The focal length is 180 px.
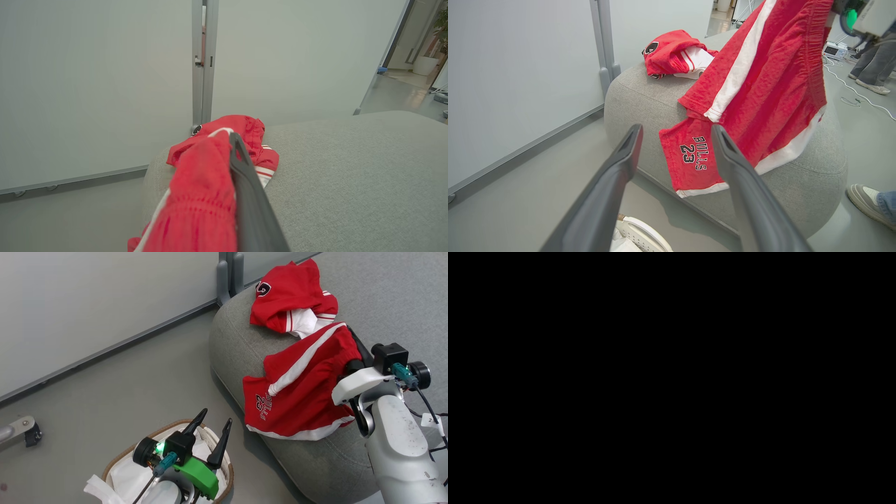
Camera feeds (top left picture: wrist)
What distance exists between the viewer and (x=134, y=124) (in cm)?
62.9

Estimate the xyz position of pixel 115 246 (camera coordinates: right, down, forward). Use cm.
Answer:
(-31.8, 35.5, 51.9)

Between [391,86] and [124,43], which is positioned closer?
[124,43]

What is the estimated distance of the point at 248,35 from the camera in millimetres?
615

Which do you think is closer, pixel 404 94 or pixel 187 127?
pixel 187 127

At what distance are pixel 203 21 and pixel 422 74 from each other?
4.423m

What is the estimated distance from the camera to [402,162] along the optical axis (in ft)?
1.274

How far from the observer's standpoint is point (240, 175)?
74 mm

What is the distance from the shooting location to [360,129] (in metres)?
0.513

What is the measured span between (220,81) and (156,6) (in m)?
0.304

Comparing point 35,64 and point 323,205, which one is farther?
point 35,64

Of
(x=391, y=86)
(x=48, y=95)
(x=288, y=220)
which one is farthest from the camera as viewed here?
(x=391, y=86)

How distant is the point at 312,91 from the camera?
33.52 inches

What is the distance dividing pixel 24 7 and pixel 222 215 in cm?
64.1

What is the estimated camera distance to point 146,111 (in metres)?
0.624

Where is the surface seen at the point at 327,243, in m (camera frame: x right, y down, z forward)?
(0.134, 0.152, 0.233)

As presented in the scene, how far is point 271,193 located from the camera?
0.297m

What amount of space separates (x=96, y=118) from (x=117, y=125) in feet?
0.215

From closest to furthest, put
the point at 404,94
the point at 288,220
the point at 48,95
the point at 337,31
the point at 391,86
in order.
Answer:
the point at 288,220, the point at 48,95, the point at 337,31, the point at 404,94, the point at 391,86

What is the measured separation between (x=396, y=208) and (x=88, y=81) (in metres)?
0.759

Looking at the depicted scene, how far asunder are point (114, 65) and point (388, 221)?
69.9 centimetres

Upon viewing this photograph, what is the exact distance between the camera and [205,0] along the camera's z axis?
1.731ft

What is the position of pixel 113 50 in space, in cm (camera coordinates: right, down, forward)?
(-31.2, -21.4, 49.9)
